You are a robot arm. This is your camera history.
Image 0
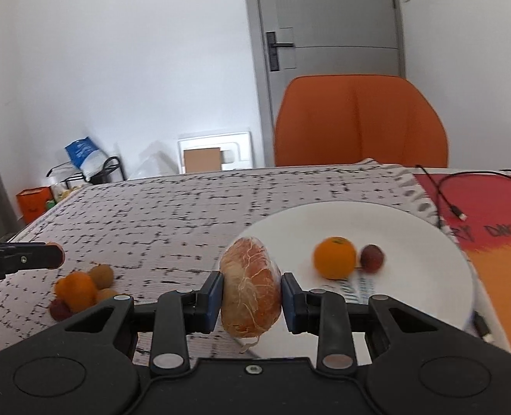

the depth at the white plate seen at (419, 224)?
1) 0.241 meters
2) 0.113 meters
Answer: 1
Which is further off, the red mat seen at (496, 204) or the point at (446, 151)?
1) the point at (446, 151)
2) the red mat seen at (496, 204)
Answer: 1
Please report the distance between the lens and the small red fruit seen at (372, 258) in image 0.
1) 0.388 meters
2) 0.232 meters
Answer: 2
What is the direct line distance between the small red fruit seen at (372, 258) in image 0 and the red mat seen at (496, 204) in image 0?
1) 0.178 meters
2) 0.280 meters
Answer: 2
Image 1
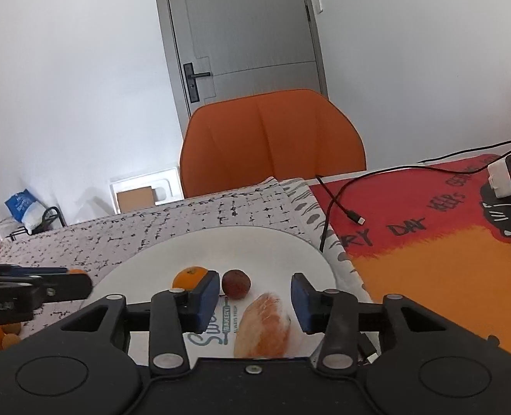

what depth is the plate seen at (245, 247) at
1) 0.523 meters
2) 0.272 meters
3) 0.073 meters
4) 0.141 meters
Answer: 2
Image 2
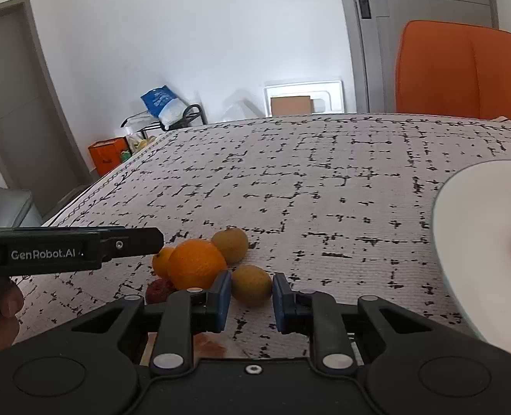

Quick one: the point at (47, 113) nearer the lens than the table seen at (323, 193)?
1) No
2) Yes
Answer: 1
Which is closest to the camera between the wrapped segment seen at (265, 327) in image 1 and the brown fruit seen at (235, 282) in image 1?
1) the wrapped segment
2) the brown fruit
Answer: 1
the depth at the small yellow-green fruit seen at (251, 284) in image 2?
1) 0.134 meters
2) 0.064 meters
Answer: 1
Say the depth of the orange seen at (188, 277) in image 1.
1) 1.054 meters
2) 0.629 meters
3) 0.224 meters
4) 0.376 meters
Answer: 3
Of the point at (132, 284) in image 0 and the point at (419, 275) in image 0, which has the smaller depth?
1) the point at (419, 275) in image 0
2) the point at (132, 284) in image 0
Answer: 1
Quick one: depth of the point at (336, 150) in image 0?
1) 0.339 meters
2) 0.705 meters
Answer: 2
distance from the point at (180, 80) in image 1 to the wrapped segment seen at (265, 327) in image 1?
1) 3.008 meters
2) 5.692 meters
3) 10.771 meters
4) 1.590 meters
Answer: 4
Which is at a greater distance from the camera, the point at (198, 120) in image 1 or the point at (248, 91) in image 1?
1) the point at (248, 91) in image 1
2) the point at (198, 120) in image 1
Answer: 1
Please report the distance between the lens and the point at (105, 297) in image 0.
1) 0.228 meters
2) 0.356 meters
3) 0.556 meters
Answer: 1
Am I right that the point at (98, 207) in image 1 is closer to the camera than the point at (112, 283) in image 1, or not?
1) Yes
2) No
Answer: 2
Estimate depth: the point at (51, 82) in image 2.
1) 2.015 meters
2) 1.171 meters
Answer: 1
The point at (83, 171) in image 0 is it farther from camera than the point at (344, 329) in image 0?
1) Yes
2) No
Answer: 1
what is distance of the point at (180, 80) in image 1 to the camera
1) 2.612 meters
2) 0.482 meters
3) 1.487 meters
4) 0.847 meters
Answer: 3
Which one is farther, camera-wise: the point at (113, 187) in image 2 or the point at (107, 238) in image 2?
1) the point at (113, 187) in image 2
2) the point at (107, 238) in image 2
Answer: 1
